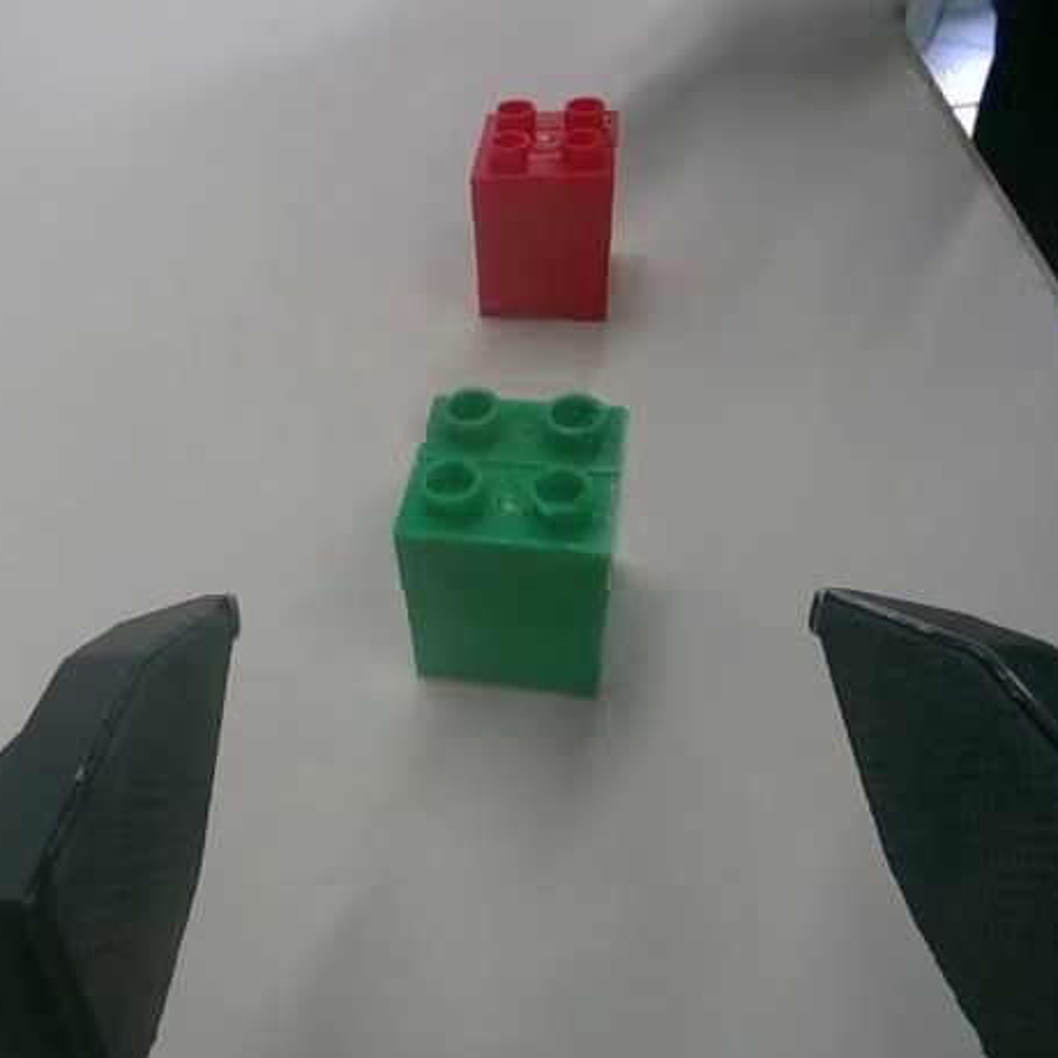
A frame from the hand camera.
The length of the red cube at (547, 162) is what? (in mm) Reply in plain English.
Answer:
About 46 millimetres, I think.
